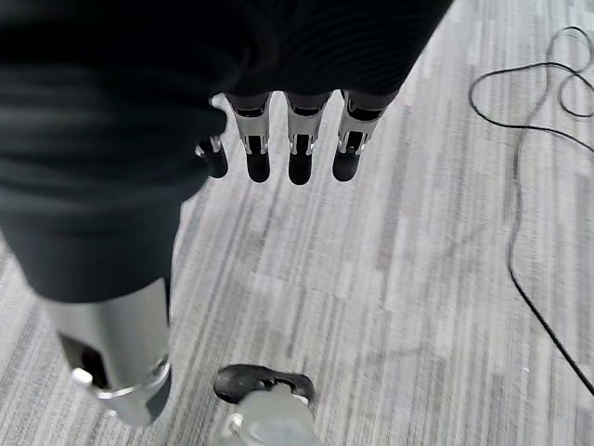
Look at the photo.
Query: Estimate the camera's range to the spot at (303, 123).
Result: 0.154 m
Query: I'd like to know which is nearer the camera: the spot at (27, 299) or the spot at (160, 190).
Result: the spot at (160, 190)
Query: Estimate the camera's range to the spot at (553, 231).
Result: 0.657 m
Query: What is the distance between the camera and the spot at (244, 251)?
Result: 0.652 m
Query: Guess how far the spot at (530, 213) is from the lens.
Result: 0.669 m
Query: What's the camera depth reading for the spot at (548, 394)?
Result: 0.571 m
